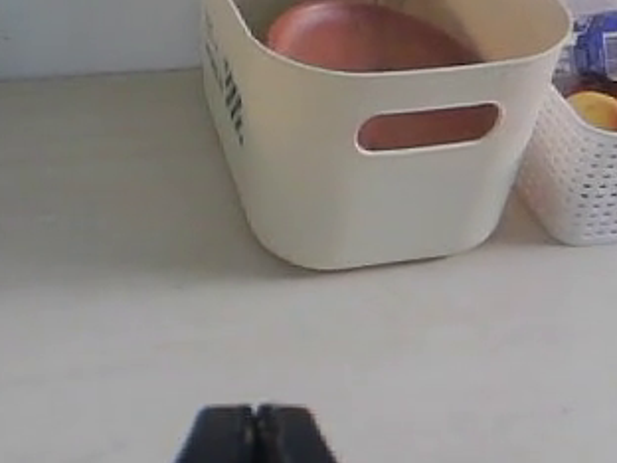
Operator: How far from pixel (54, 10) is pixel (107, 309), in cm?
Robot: They're about 25.0cm apart.
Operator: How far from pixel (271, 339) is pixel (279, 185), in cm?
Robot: They're about 8.4cm apart.
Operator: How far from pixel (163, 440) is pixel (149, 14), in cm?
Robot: They're about 34.1cm apart.
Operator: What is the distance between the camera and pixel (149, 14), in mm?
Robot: The camera is 691mm from pixel (149, 14).
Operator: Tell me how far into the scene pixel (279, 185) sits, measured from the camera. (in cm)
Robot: I'd say 53.2cm.
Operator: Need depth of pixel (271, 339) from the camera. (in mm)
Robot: Somewhere near 524mm.
